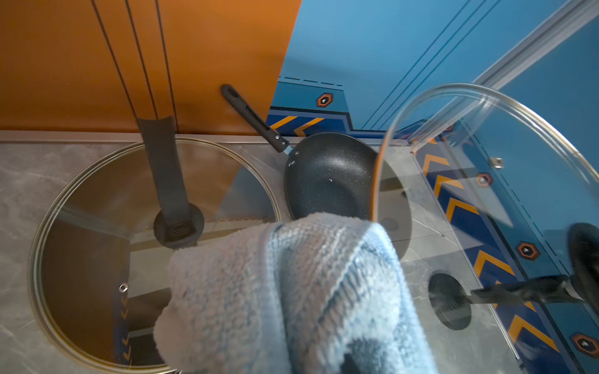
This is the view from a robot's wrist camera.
[request] Distance the end effector must still advance to draw level with the pot lid at (100, 292) in m?
[reply] About 0.121 m
[request] Where is the pot lid at (100, 292) left-right relative to the gripper fingers, and how far in m?
[reply] Left 0.251 m
